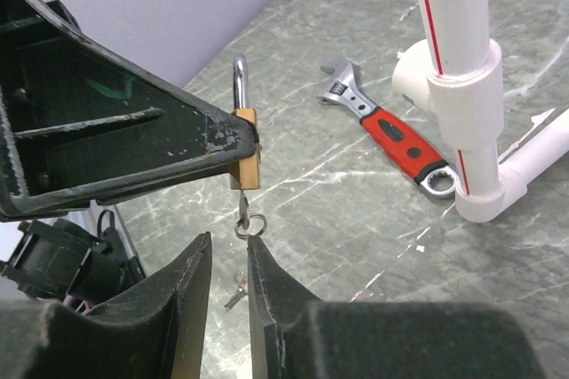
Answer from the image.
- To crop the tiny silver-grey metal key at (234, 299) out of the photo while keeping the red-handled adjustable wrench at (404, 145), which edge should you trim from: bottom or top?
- bottom
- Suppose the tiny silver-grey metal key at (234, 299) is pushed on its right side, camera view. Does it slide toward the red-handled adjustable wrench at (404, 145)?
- no
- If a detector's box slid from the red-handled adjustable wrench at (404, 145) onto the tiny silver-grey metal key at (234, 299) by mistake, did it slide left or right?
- left
